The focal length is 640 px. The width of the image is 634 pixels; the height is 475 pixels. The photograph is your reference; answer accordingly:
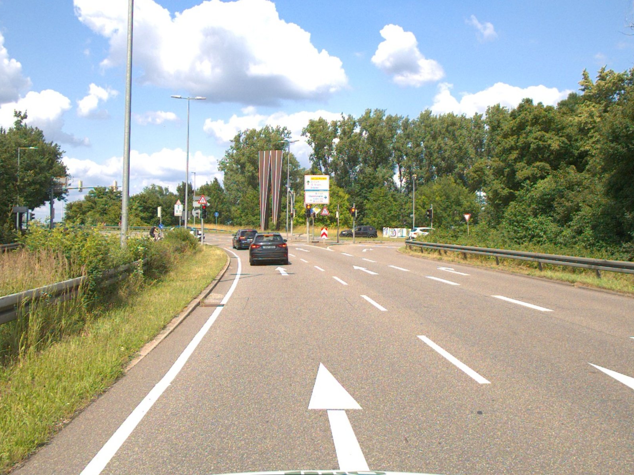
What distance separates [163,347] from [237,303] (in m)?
5.20

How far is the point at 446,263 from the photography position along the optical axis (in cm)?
3035

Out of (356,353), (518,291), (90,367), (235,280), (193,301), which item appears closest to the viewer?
(90,367)

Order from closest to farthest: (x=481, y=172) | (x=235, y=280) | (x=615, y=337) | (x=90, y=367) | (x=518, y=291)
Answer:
(x=90, y=367), (x=615, y=337), (x=518, y=291), (x=235, y=280), (x=481, y=172)

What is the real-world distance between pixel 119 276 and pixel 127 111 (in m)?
4.23

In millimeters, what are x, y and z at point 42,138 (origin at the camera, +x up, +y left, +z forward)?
(10687, 31042, 71670)

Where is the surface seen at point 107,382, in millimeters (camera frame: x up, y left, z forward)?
(-1354, 2038, 6192)

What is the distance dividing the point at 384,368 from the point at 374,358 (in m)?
0.56

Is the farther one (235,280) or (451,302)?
(235,280)

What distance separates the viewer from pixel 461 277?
2131 centimetres

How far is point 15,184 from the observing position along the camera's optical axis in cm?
4578

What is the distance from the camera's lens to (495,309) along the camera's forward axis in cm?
1279

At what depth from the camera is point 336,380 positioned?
6.63 meters

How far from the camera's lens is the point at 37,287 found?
759 centimetres

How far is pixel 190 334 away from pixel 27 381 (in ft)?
12.0

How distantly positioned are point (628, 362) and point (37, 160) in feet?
204

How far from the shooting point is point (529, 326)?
1060cm

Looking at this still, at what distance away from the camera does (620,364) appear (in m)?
7.61

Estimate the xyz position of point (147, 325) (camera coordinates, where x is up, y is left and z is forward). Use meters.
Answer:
(-1.25, 2.51, 9.38)

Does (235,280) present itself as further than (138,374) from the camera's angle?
Yes

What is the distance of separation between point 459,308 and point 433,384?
6425 millimetres

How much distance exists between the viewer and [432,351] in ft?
26.9

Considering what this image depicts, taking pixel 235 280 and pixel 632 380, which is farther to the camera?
pixel 235 280
